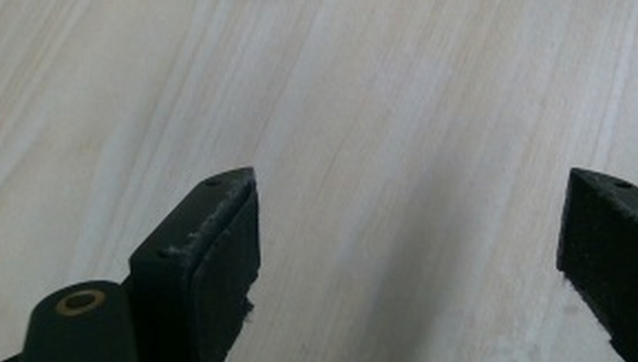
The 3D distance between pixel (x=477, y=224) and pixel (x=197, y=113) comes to 0.099 meters.
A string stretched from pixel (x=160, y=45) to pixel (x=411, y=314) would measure 0.122 meters.
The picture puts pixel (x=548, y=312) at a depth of 0.145 meters.
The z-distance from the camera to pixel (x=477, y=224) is 0.150 meters.
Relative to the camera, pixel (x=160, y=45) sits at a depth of 0.168 meters.
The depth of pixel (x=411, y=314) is 0.148 meters.
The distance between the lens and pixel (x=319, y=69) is 0.161 meters.
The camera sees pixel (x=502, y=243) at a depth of 0.149 meters.
